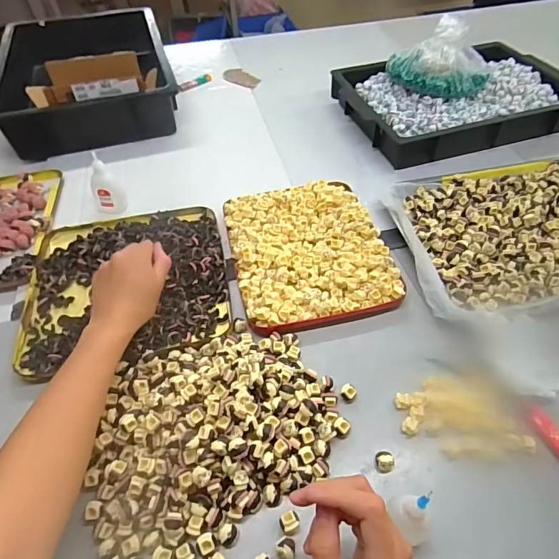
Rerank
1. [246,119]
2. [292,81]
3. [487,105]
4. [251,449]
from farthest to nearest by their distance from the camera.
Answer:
[292,81]
[246,119]
[487,105]
[251,449]

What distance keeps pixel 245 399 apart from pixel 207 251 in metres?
0.237

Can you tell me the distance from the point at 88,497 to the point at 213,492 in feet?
0.374

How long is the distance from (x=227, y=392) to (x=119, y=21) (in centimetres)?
99.2

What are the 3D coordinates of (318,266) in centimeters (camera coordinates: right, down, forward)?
(5.0, -1.7, 53.3)

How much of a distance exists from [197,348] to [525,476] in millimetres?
348

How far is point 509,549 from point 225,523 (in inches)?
9.69

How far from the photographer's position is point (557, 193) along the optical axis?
59.4 cm

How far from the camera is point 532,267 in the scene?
0.504 meters

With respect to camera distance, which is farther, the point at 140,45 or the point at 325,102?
the point at 140,45

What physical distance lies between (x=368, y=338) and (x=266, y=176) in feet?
1.291

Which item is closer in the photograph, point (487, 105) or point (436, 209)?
point (436, 209)

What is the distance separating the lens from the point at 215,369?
40.5 cm

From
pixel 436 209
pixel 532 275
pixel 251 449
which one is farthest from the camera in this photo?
pixel 436 209

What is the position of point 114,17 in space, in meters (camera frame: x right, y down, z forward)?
(-0.389, -0.619, 0.978)

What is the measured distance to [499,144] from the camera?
0.700 m

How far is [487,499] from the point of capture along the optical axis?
0.368m

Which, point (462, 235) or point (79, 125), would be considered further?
point (79, 125)

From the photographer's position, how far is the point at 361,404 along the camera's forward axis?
0.427 metres

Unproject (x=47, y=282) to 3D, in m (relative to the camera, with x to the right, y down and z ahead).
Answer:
(-0.298, 0.004, 0.534)

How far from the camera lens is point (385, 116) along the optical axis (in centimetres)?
70.6

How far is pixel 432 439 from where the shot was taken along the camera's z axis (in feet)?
1.312

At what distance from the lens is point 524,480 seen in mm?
372
